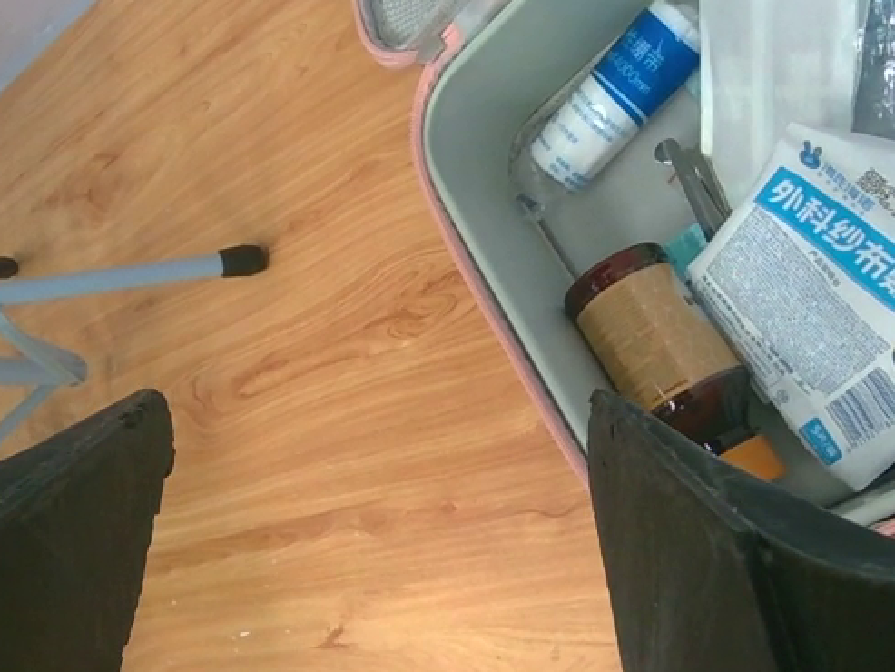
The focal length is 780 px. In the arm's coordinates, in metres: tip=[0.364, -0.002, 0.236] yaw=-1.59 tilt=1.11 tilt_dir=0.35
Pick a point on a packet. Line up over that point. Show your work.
Packet: at (886, 293)
Where the gripper would land: (700, 404)
Gap right in the picture: about 0.075 m
Gap up in the picture: about 0.032 m
Picture right, in the arm's axes = (cos(yaw), sin(yaw)) = (cos(-1.59), sin(-1.59)) = (-0.019, -1.000)
Picture up, in the arm's axes = (-sin(yaw), cos(yaw)) = (1.000, -0.019)
Move = gap right * picture right + gap up * picture up = 0.075 * (-0.019, -1.000) + 0.032 * (1.000, -0.019) = (0.031, -0.076) m
New position = tip + move = (0.364, -0.002) + (0.031, -0.076) = (0.395, -0.078) m
Distance to move = sqrt(0.031^2 + (-0.076)^2) = 0.082 m
Lined up before the move (within 0.02 m)? 0.082 >= 0.02, so no
